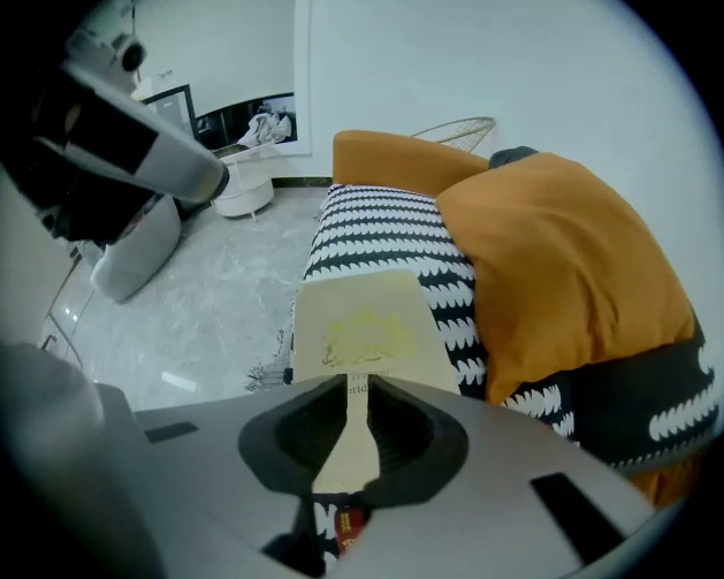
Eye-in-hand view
<question>camera to the gold crest located at (360, 328) distance pls</question>
<answer>~6.9 inches</answer>
<question>Looking at this photo, would you say the black-and-white patterned seat located at (387, 225) is nearer to the camera than the surface at (466, 382)? (yes/no)</question>
<answer>no</answer>
<question>I want the one farther from the camera, the surface at (206, 218) or the surface at (303, 330).</question>
<answer>the surface at (206, 218)</answer>
<question>Estimate how far from the lens the surface at (419, 218) is.</question>
<answer>~16.3 inches</answer>
<question>I'm trying to figure out if the surface at (497, 295) or the surface at (257, 271) is closer to the camera. Which?</question>
<answer>the surface at (497, 295)</answer>
